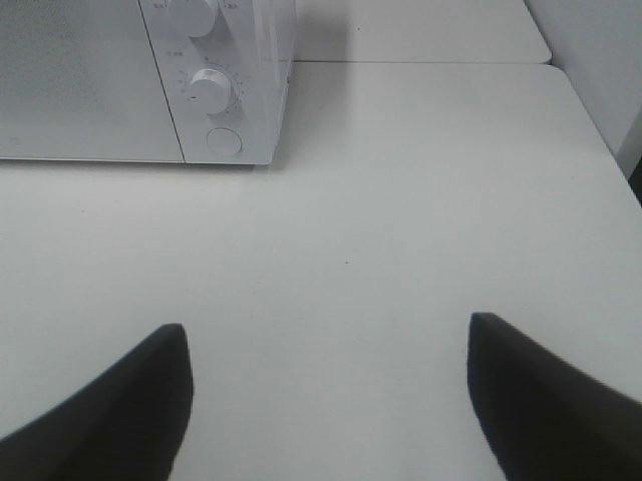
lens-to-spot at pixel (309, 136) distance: 57.7 centimeters
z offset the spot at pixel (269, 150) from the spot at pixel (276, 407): 15.3 centimeters
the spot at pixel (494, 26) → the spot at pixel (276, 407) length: 64.8 centimeters
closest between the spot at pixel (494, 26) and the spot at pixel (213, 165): the spot at pixel (213, 165)
